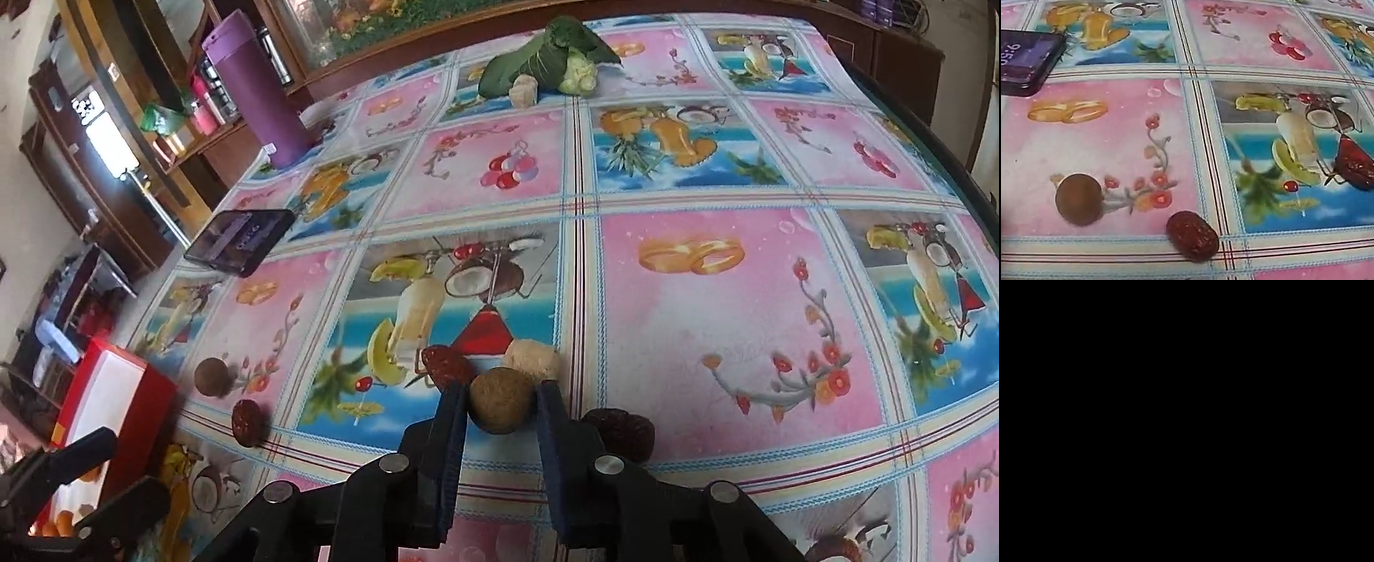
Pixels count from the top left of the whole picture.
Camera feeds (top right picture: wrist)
(1) real length of the date near (1193, 237)?
Solution: 28 mm
(2) Grasp planning: width of the date near (1193, 237)?
Solution: 19 mm
